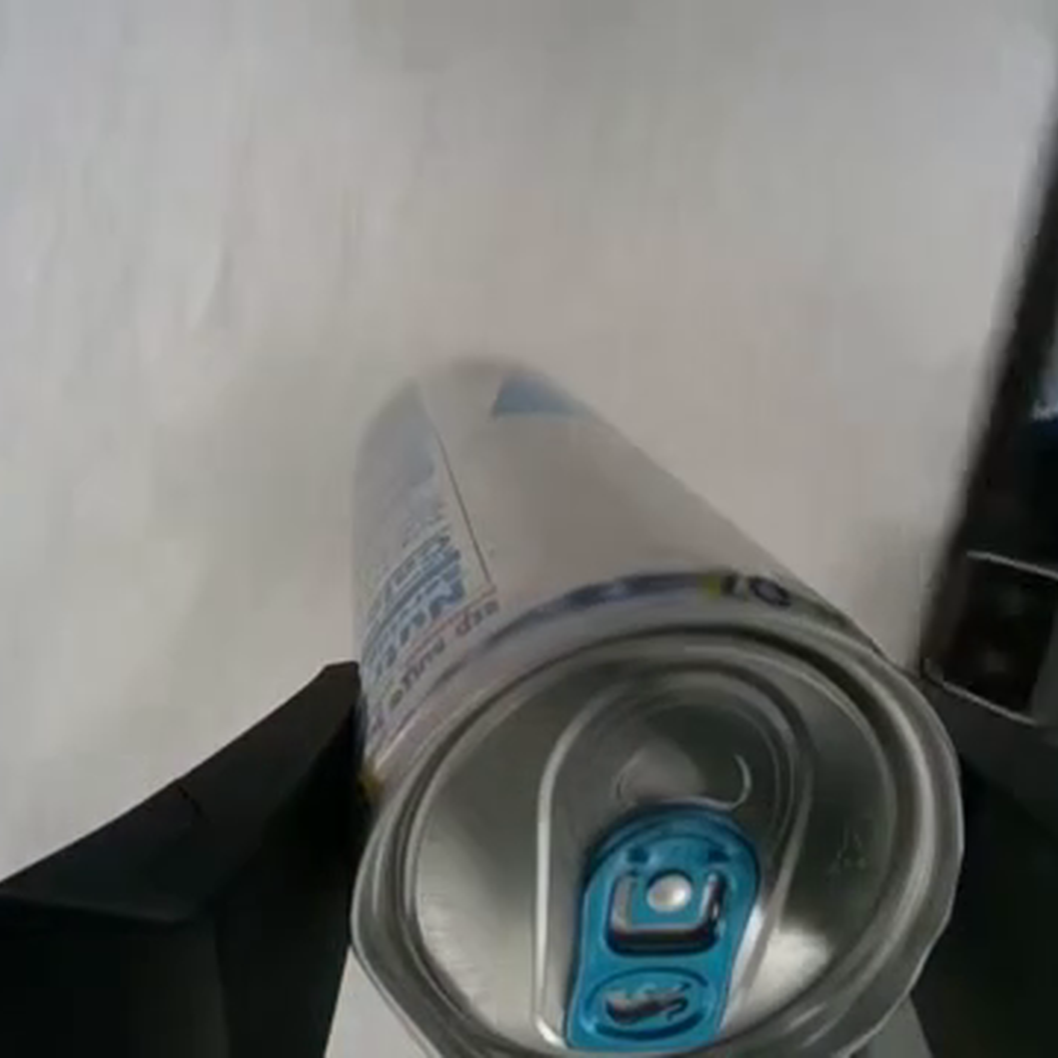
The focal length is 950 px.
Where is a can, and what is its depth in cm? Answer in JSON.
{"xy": [662, 856], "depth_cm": 8.2}
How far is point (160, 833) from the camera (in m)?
0.07
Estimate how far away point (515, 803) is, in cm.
8.0
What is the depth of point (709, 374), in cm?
28.1
